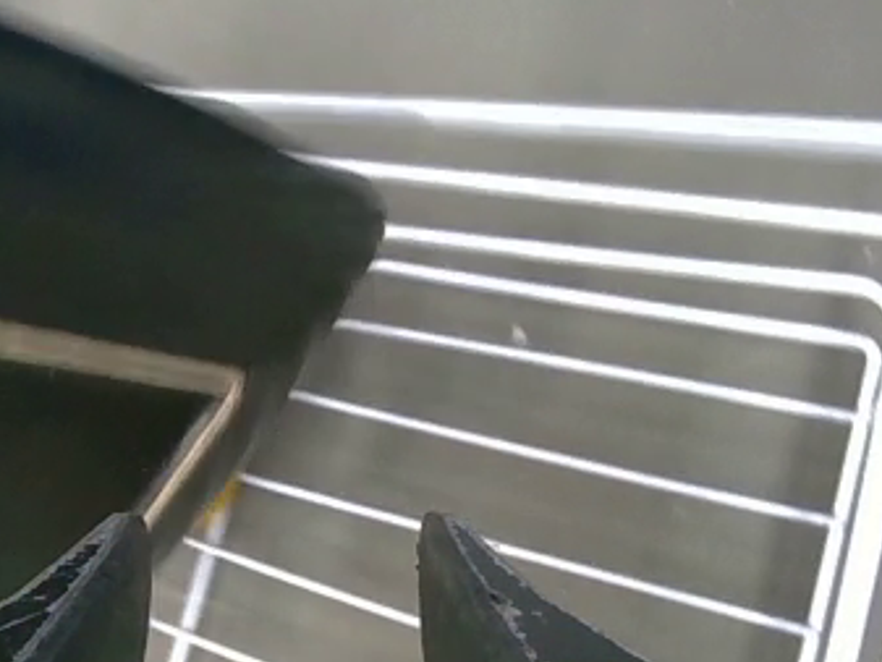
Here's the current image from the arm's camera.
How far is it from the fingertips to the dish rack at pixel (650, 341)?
roughly 21.3 centimetres
